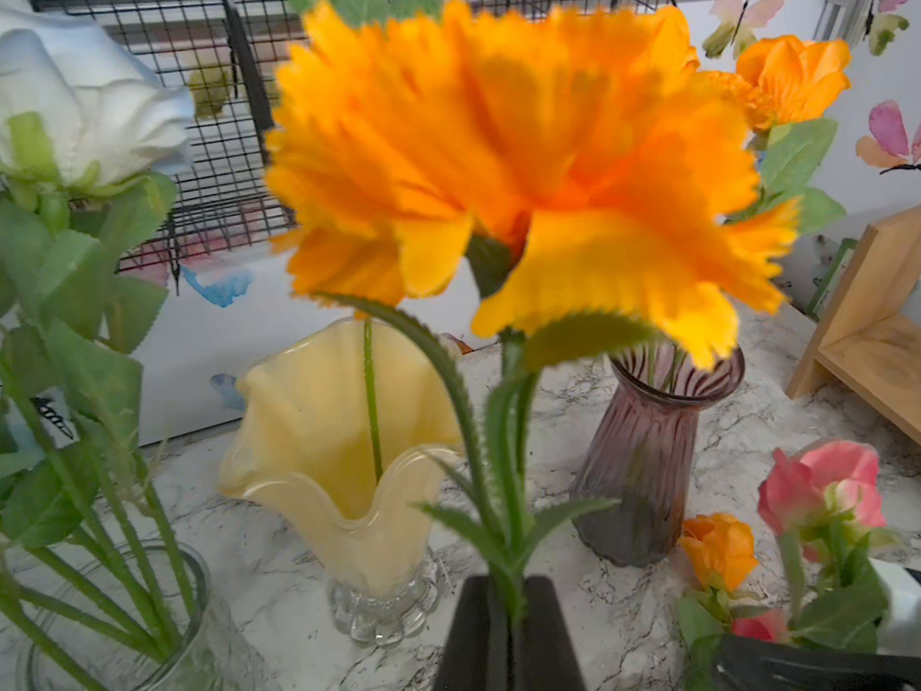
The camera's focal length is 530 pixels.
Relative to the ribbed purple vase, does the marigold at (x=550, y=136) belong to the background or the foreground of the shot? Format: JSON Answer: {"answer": "the foreground"}
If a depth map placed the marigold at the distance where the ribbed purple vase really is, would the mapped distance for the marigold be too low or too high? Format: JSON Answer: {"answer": "too high"}
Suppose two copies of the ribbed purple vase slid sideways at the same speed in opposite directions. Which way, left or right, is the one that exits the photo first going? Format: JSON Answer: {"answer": "right"}
